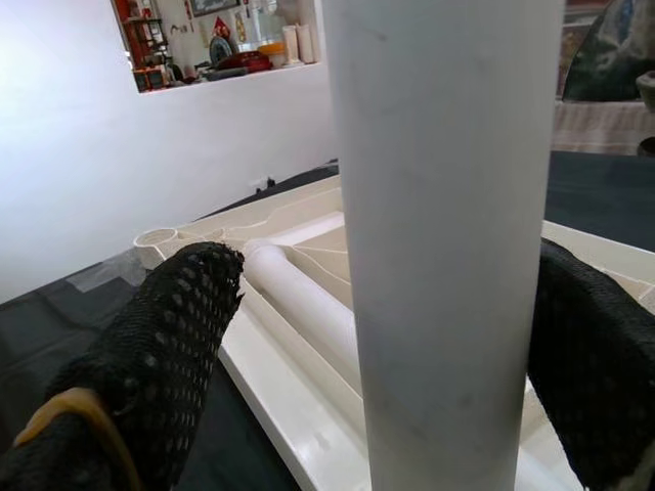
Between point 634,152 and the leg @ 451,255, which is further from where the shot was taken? Point 634,152.
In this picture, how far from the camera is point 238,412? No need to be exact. Around 0.27 m.
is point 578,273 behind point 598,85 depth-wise No.
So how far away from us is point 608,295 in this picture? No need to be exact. Around 0.07 m.
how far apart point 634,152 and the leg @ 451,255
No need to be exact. Around 1.03 m.
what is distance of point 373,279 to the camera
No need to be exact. Around 0.07 m.
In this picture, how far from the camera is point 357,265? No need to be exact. Around 0.07 m.
